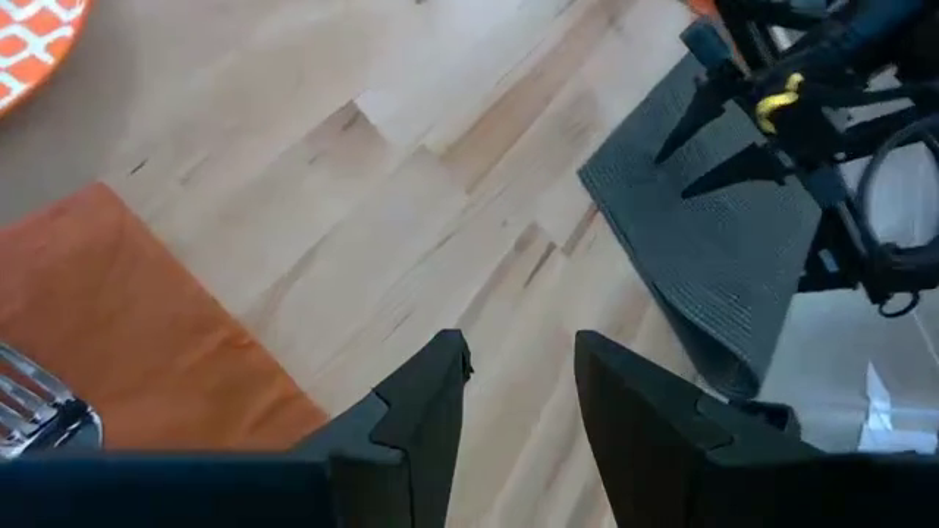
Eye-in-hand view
<question>What's the straight-line gap from fingertip to the napkin at column 132, row 338? Reply in plain English.</question>
<answer>I estimate 15.6 cm.</answer>
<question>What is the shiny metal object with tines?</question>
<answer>A fork</answer>
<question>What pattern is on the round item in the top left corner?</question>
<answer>It has a white lattice pattern on an orange background.</answer>
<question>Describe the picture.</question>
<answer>A gripper's dark jaws are over a light wooden surface with an orange napkin, a fork, part of a patterned plate, and a dark grey cloth beneath another robot gripper.</answer>
